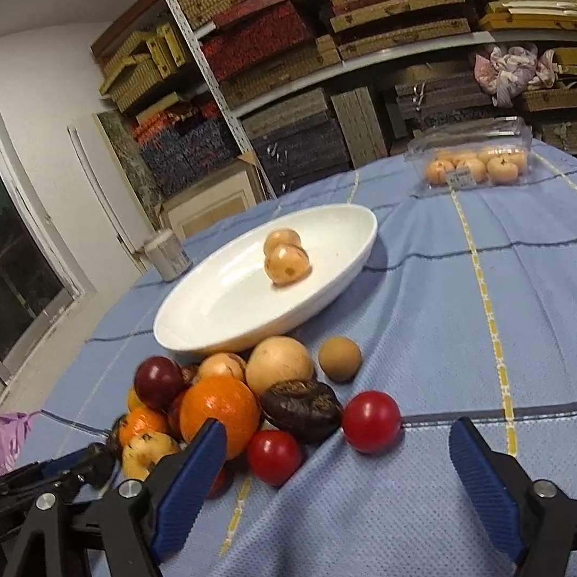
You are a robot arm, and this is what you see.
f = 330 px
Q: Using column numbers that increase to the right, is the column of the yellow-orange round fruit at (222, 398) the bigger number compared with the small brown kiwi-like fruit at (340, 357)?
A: No.
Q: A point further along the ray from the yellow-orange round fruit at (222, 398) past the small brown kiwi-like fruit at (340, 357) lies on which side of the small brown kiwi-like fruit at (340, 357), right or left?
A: Right.
